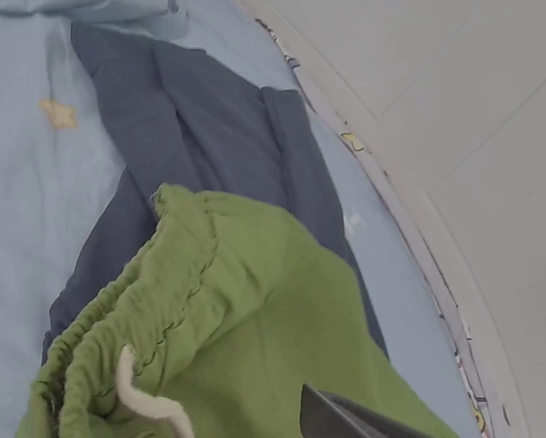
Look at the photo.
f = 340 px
Ranking the surface at [23, 8] and the surface at [33, 319] by depth, the farther comes out as the surface at [23, 8].
From the viewpoint of this photo, the surface at [104, 259] is 17 centimeters away.
Straight-line distance, the surface at [402, 258] to the surface at [33, 319]: 39 centimeters.
In camera coordinates, the surface at [36, 174] has a depth of 18 centimeters.
